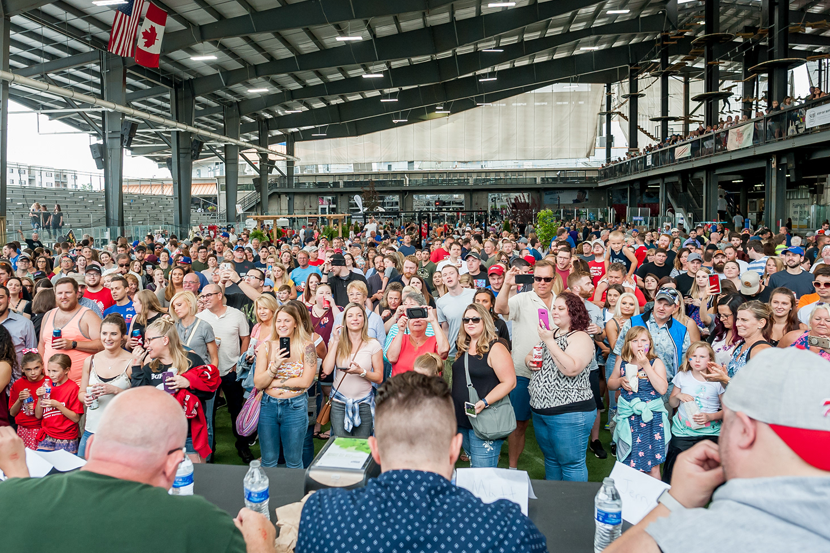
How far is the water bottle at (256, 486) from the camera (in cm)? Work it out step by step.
Endpoints: (255, 459), (257, 511)
Real size ≈ 21.5 cm
Size in the image = sqrt((257 - 255)^2 + (511 - 459)^2) = 52 px
Focal length ≈ 600 px
Distance = focal length * real size / size in the image = 600 * 21.5 / 52 = 248.1 cm
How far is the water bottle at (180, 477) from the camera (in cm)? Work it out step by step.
Endpoints: (184, 454), (171, 494)
Real size ≈ 18.9 cm
Size in the image = sqrt((184 - 171)^2 + (494 - 454)^2) = 42 px
Distance = focal length * real size / size in the image = 600 * 18.9 / 42 = 270.0 cm
